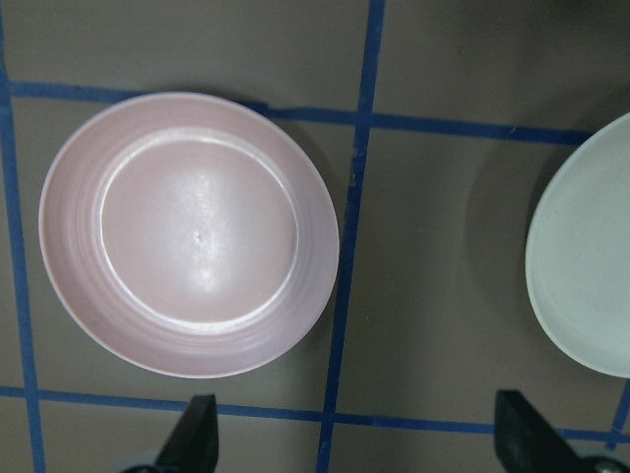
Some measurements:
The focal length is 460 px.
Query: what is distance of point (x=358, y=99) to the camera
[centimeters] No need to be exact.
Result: 30 cm
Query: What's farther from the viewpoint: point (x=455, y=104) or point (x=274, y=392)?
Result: point (x=274, y=392)
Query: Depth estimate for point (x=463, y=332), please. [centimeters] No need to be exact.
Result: 35 cm
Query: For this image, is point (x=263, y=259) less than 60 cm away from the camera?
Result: yep
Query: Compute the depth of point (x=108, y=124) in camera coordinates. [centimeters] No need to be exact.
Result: 30 cm
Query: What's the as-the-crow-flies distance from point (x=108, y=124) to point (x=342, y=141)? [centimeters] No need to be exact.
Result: 15 cm
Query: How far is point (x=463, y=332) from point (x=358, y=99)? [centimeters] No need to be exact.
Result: 19 cm
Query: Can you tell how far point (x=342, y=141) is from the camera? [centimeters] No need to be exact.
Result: 31 cm
